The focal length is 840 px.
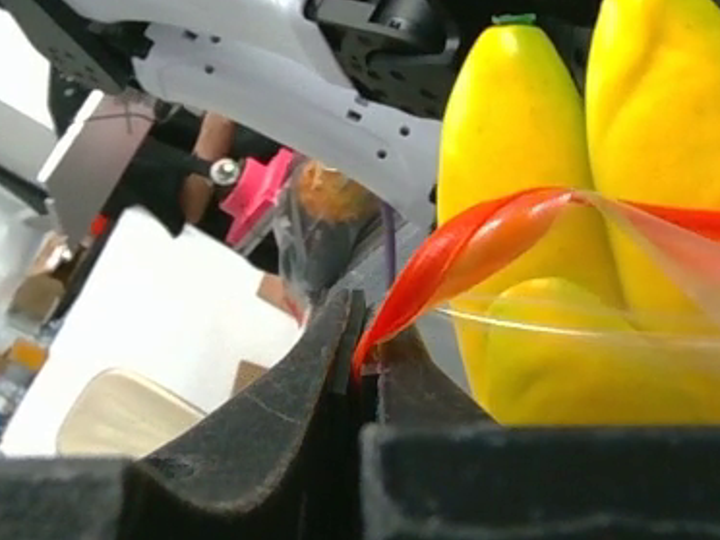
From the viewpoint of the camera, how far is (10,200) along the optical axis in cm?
369.2

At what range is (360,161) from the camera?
0.48 meters

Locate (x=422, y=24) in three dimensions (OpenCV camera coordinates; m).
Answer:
(0.023, -0.090, 0.301)

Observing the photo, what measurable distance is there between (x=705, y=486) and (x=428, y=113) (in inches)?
12.18

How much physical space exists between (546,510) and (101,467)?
17mm

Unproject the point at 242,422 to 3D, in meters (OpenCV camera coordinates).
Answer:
(-0.012, 0.016, 0.089)

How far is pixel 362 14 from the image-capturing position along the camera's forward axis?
313mm

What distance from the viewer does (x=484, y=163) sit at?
156 mm

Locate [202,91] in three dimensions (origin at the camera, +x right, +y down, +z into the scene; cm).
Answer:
(-9.0, -10.3, 48.2)

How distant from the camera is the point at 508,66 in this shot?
0.15 meters

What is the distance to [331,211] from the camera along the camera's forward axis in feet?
3.20

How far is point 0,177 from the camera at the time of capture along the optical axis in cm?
371.3

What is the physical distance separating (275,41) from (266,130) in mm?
133

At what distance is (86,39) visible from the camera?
454 millimetres

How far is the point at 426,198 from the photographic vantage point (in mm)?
477
